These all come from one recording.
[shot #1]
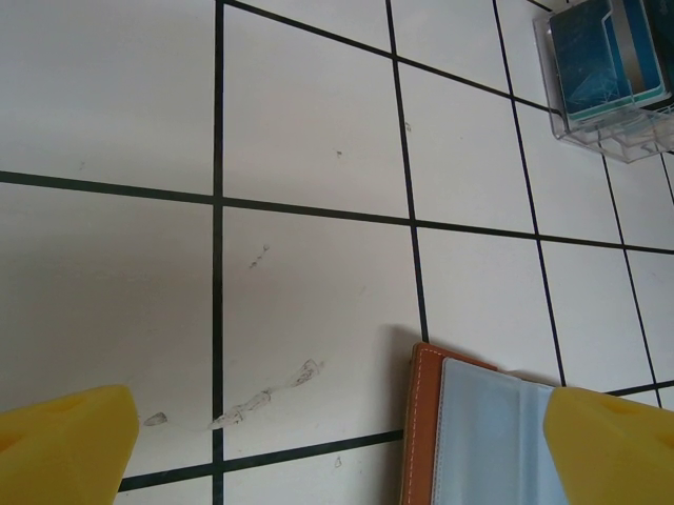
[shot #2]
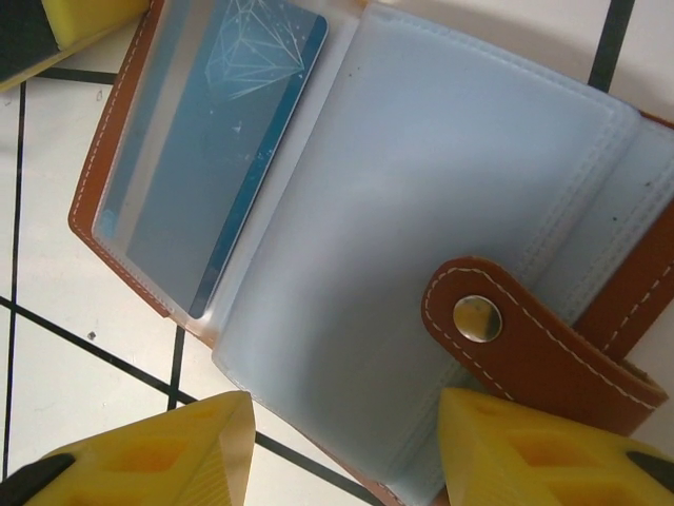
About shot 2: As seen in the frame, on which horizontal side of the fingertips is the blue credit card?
Left.

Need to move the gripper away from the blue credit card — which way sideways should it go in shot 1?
Left.

